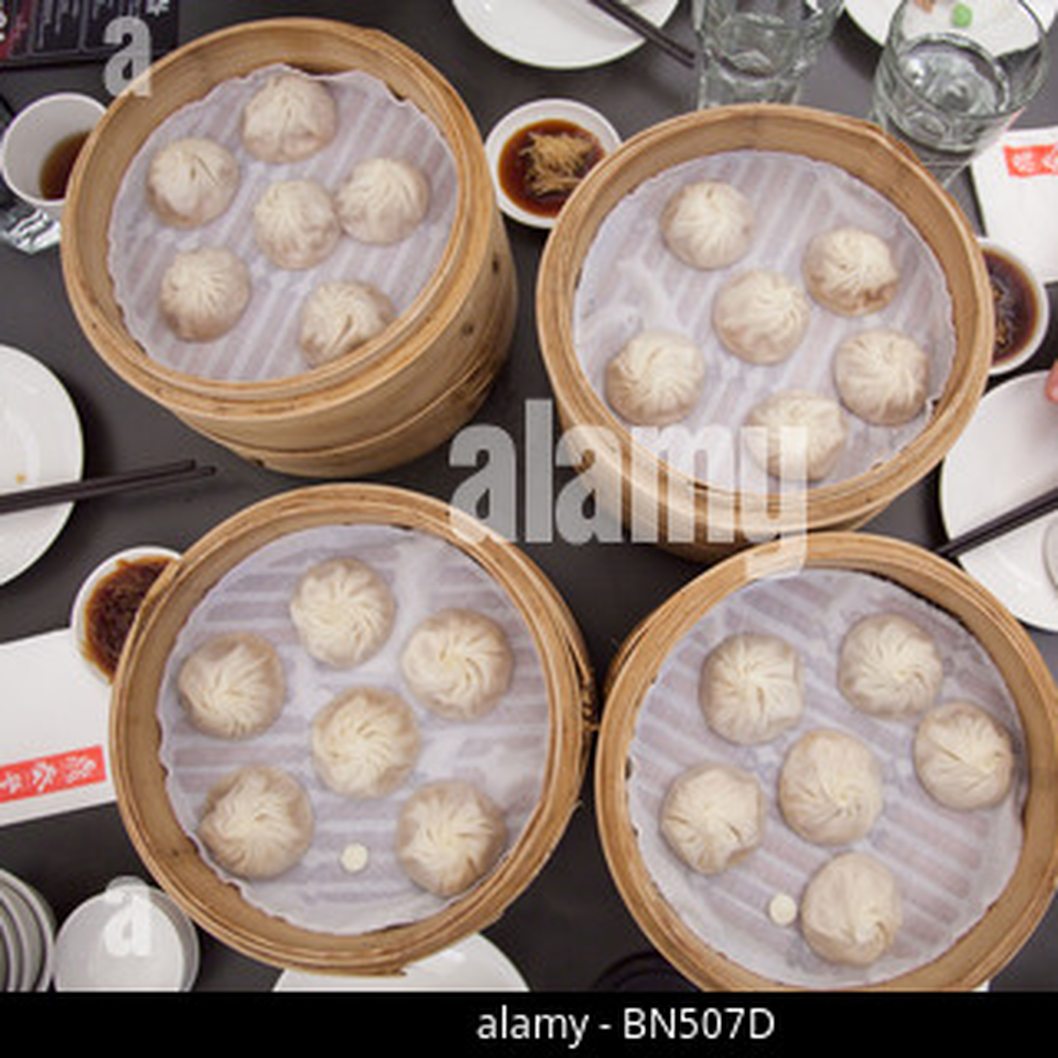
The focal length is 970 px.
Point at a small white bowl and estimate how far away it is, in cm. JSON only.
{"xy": [90, 586], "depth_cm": 49.3}
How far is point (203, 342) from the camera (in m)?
0.51
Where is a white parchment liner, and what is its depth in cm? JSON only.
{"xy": [785, 861], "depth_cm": 46.7}
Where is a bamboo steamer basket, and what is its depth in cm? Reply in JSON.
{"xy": [147, 732], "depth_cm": 44.3}
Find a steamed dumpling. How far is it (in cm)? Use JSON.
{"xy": [447, 838], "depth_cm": 44.2}
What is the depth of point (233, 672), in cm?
45.6
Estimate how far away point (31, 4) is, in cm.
59.1
